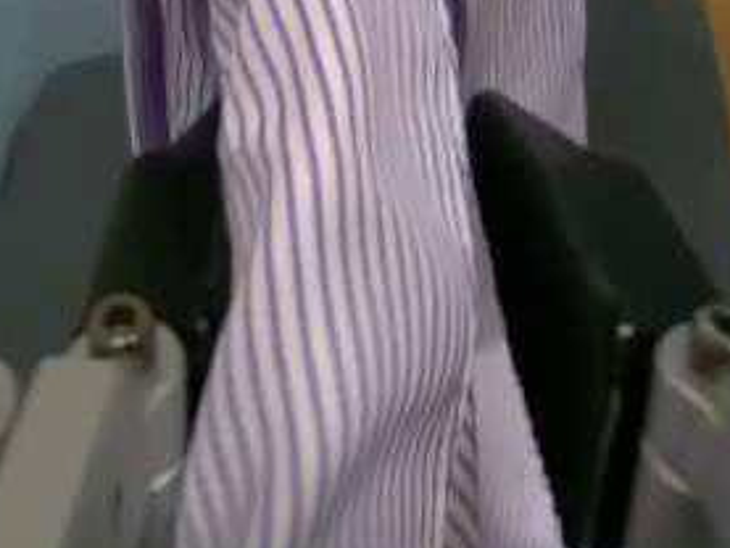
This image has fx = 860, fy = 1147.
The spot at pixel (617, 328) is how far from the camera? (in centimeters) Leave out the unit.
10.2
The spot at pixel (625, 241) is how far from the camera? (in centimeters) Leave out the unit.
11.2
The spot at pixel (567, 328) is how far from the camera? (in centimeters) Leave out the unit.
11.3
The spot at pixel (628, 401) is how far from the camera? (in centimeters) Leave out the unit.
10.3
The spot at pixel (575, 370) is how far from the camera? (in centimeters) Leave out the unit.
11.0
